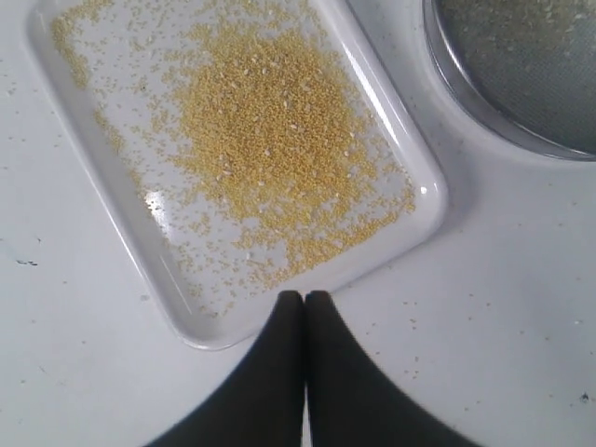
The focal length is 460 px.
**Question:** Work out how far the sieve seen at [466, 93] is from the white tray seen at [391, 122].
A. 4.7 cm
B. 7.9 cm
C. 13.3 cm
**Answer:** A

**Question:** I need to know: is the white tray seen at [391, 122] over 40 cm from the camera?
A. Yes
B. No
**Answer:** B

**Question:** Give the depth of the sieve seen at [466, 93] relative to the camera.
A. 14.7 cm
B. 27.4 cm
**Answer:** B

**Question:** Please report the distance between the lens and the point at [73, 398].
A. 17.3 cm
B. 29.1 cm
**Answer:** B

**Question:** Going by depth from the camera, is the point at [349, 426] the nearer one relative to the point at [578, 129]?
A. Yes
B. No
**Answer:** A

